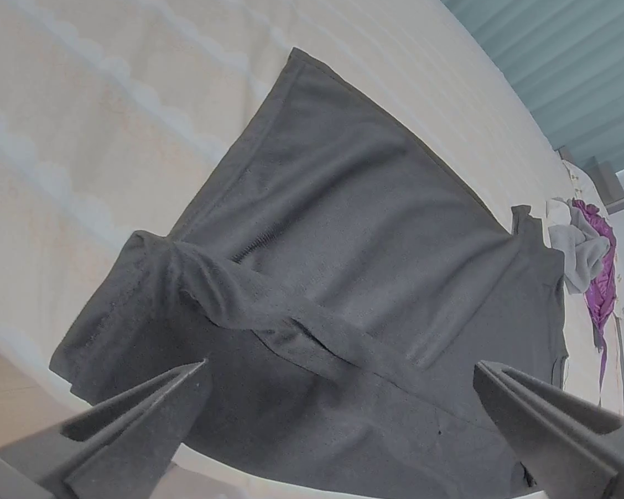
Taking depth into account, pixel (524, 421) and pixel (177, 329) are 137 millimetres apart.
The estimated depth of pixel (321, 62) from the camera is 247 millimetres.
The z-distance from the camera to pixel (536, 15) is 867 millimetres.
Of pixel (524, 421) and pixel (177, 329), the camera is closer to pixel (524, 421).
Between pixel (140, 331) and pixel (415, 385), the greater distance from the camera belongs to pixel (415, 385).
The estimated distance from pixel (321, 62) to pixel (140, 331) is 266 millimetres.
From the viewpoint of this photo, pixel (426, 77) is 402 millimetres away.
